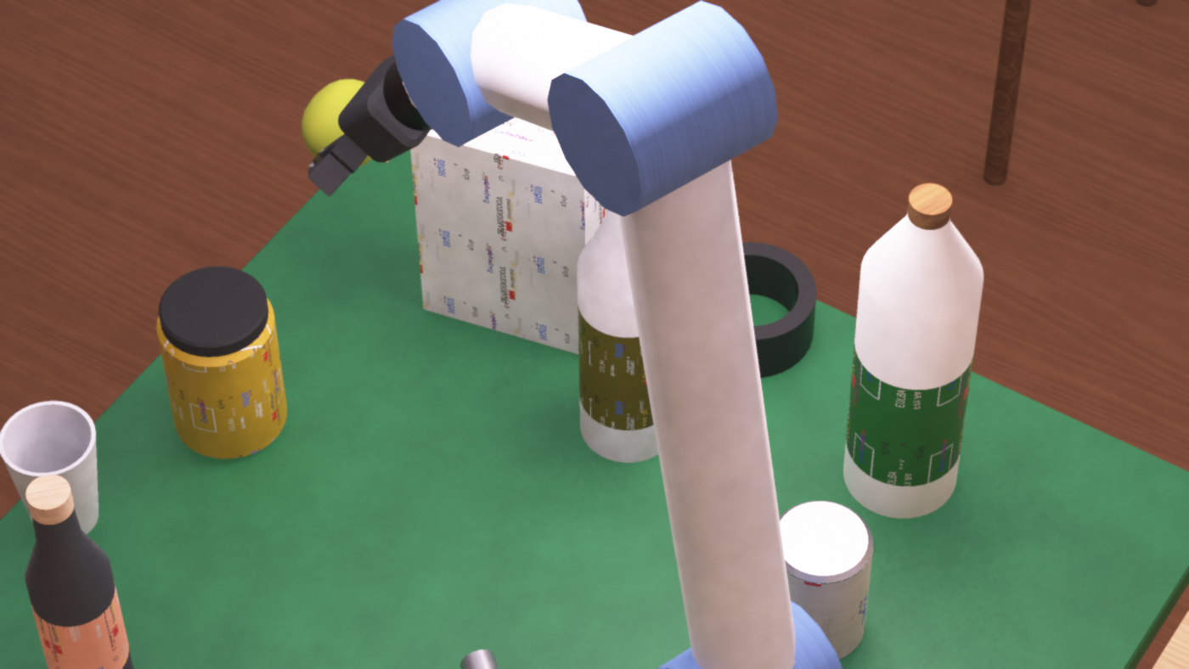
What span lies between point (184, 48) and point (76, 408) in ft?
5.043

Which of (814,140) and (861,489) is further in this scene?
(814,140)

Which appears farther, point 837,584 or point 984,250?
point 984,250

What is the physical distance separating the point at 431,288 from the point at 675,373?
0.624 m

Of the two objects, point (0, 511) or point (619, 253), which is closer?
point (619, 253)

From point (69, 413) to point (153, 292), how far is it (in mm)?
1213

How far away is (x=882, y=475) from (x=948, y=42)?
5.080ft

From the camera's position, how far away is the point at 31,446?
2250 millimetres

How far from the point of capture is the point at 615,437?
2290mm

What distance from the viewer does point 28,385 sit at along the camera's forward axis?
334.7 cm

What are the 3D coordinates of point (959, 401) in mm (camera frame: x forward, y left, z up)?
(2190, -270, -49)

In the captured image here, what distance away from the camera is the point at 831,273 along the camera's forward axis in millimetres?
3446

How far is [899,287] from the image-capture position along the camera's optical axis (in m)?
2.093

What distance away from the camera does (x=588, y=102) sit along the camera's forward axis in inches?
65.83

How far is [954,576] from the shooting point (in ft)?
7.338

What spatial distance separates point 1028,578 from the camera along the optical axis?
2.235m

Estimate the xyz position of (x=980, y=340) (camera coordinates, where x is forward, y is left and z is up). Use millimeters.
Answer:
(3378, -441, -6)

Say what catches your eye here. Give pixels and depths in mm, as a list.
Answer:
- box (503, 232): 2306 mm
- bottle (912, 361): 2132 mm
